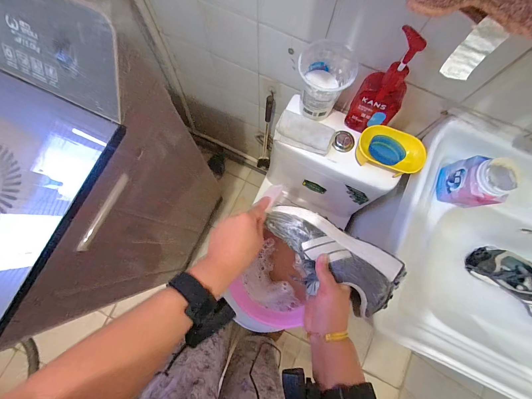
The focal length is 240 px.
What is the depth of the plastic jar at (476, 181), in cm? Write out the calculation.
Edge pixels: (436, 181), (517, 181)
True span ≈ 17.1 cm
Span in pixels = 517 − 436 = 81 px
Distance from the camera = focal length × true span ÷ span in pixels = 240 × 17.1 ÷ 81 = 50.7 cm
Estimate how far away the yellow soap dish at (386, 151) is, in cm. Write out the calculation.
Edge pixels: (358, 140), (424, 163)
True span ≈ 16.5 cm
Span in pixels = √((424 − 358)² + (163 − 140)²) = 70 px
Distance from the camera = focal length × true span ÷ span in pixels = 240 × 16.5 ÷ 70 = 56.6 cm
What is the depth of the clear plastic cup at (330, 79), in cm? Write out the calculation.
Edge pixels: (323, 39), (323, 119)
True span ≈ 17.9 cm
Span in pixels = 119 − 39 = 80 px
Distance from the camera = focal length × true span ÷ span in pixels = 240 × 17.9 ÷ 80 = 53.7 cm
